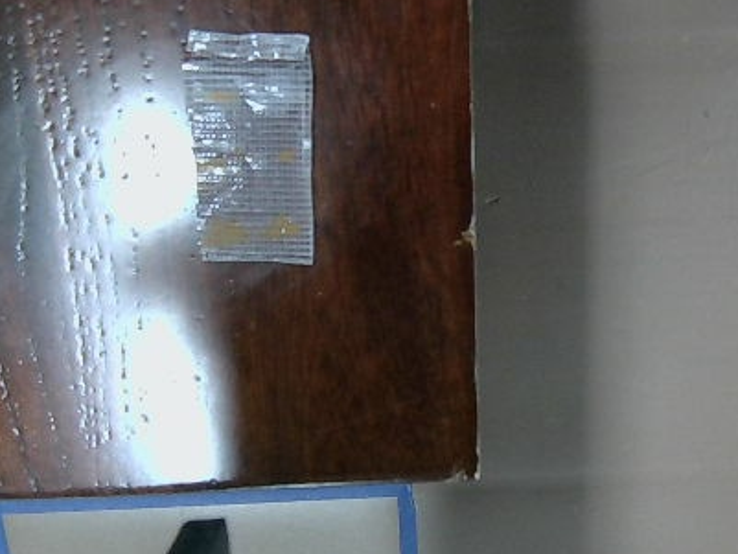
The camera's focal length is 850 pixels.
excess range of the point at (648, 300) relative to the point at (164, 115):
224 mm
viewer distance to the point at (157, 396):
247 mm
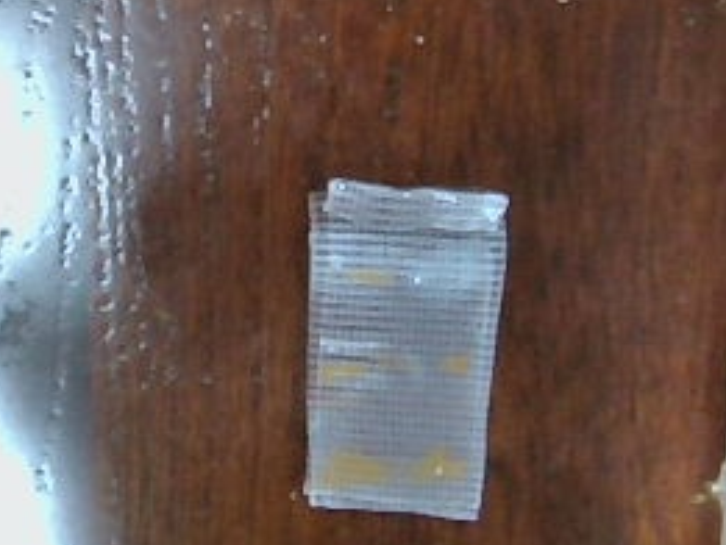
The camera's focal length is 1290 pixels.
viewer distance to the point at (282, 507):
238 mm
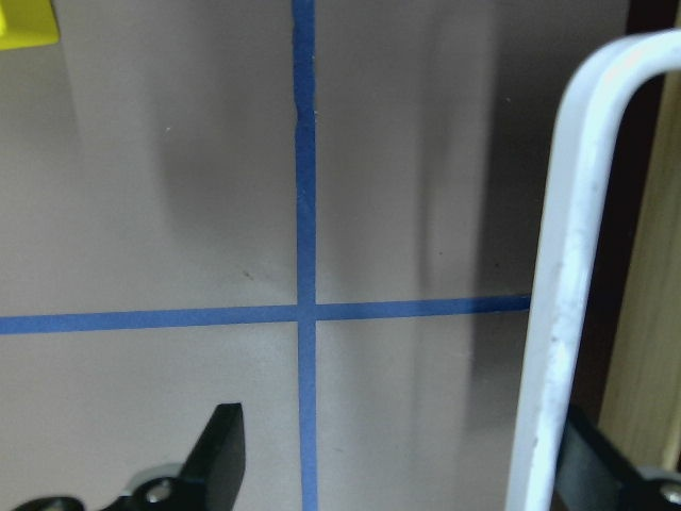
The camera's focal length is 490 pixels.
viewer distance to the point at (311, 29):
229 mm
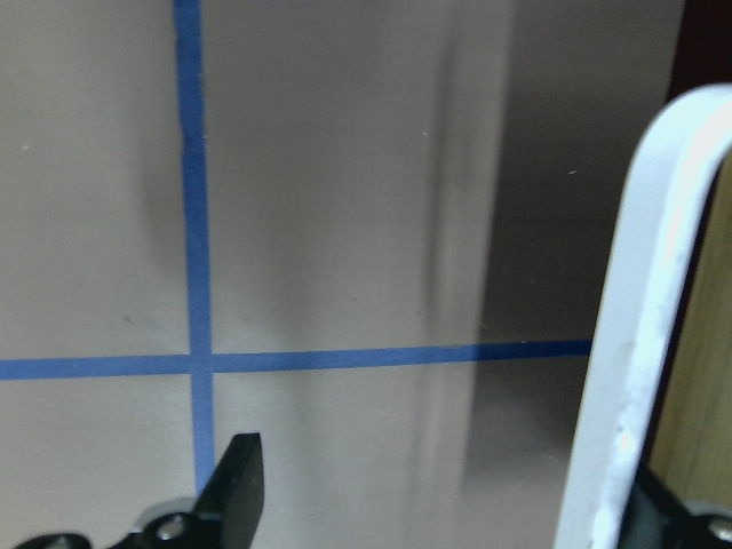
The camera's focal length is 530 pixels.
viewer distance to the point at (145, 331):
251 mm
